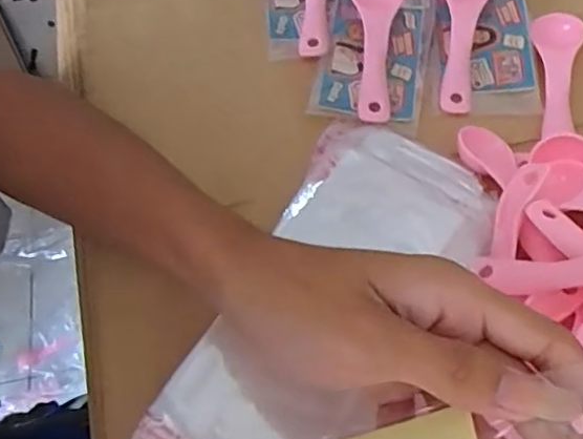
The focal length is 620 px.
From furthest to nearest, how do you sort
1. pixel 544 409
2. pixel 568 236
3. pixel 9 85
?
pixel 9 85, pixel 568 236, pixel 544 409

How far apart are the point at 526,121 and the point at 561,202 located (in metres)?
0.087

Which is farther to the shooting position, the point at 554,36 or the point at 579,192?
the point at 554,36

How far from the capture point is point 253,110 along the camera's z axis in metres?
0.463

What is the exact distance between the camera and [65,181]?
31.0 cm

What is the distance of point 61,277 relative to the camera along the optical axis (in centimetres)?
119.0

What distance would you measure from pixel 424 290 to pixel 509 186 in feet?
0.499

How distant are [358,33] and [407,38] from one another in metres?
0.033

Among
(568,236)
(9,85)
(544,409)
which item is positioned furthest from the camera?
(9,85)

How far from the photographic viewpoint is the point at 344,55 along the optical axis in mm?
400

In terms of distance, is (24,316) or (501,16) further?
(24,316)

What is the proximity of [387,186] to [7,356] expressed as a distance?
3.373 feet

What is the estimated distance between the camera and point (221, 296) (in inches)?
9.42

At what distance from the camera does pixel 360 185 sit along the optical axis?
340mm

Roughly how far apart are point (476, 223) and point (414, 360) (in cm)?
15.5

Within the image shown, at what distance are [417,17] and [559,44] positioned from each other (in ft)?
0.317

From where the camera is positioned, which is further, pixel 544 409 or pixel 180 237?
pixel 180 237

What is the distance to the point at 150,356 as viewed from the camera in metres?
0.321

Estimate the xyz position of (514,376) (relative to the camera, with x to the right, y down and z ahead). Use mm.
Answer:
(72, 51, 199)

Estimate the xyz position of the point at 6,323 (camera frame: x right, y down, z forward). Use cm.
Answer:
(-51.7, 18.9, 116.0)

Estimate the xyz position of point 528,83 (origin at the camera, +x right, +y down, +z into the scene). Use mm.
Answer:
(155, -88, 394)

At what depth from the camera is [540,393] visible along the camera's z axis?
0.194 m

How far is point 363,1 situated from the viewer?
1.335ft
